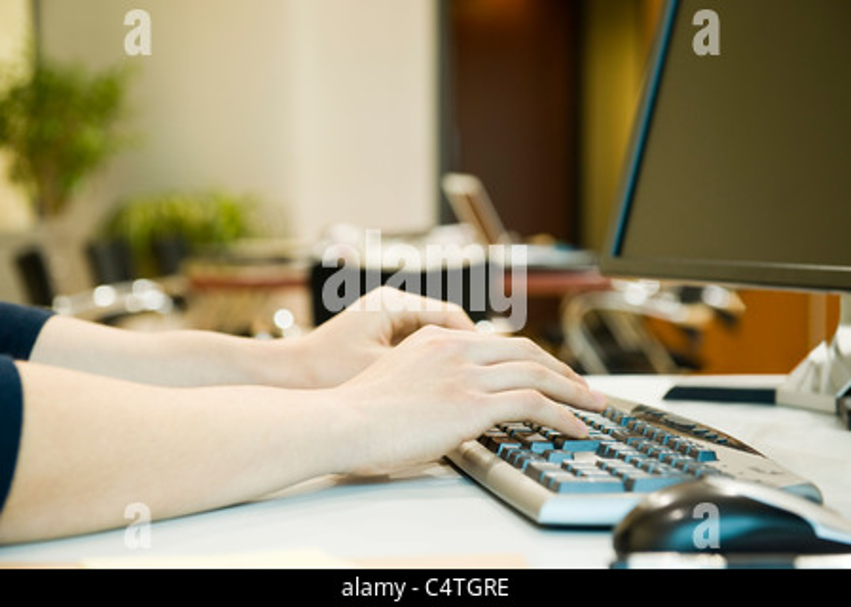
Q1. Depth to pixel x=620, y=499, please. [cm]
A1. Roughly 95 cm

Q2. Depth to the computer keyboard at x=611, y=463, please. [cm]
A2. Roughly 100 cm

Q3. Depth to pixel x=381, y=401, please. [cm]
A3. Roughly 107 cm

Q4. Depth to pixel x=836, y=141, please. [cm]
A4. Roughly 129 cm

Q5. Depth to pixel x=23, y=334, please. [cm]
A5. Roughly 134 cm

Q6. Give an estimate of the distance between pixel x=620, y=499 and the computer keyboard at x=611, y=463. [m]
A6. Roughly 0.05 m

